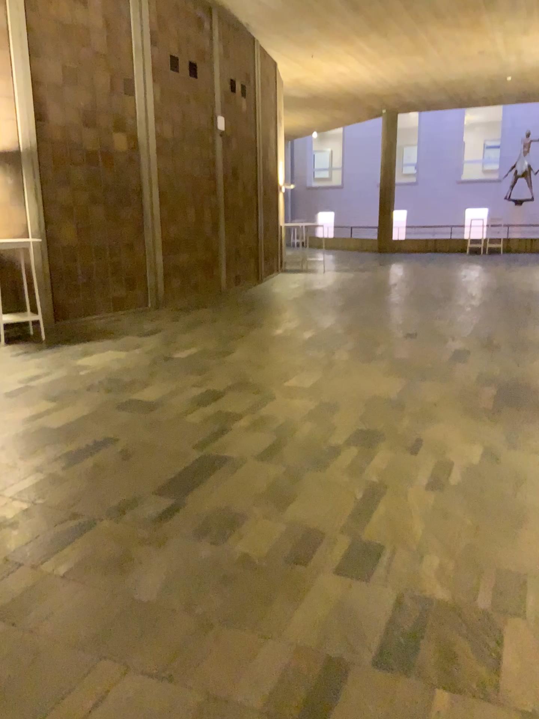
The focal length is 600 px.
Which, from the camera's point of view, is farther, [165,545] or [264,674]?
[165,545]

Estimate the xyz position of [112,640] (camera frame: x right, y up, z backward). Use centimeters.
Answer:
(-54, -100, -208)

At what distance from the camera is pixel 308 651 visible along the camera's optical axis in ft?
6.59

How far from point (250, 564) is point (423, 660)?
83 centimetres

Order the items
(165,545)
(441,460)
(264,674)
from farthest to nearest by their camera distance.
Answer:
(441,460), (165,545), (264,674)

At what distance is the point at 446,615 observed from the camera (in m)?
2.18

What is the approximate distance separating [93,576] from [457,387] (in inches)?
135

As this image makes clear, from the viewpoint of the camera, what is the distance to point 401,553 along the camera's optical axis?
102 inches

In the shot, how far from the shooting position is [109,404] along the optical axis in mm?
4637

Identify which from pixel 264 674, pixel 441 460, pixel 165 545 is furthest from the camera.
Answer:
pixel 441 460

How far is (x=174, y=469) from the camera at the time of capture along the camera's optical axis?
3475mm

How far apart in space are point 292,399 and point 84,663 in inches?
115

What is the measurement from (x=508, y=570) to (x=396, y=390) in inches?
98.2

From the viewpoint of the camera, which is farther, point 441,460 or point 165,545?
point 441,460

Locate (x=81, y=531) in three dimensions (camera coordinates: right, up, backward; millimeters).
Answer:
(-881, -844, -2816)

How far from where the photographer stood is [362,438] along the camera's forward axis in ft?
12.8

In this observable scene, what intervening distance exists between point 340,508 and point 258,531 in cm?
45

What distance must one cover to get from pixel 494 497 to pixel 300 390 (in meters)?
2.09

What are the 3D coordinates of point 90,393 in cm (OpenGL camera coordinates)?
(-147, -34, -492)

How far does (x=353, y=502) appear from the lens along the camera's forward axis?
3045 mm

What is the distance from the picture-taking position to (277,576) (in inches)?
96.3

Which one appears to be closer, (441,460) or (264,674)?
(264,674)

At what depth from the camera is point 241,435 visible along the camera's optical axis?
3986 millimetres
